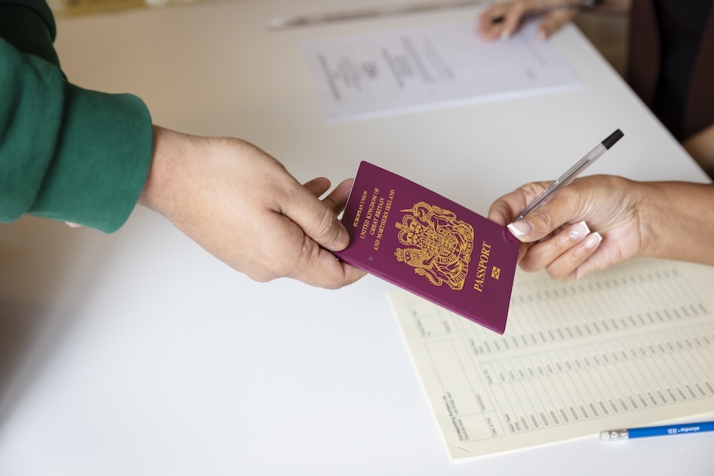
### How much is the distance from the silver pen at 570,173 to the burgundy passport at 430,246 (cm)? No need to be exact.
13 cm

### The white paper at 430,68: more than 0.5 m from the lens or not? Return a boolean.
True

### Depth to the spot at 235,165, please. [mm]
663 mm

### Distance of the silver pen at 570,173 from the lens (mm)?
725 mm

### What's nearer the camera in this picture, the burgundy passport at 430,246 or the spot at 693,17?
The burgundy passport at 430,246

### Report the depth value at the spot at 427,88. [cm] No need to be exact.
97 cm

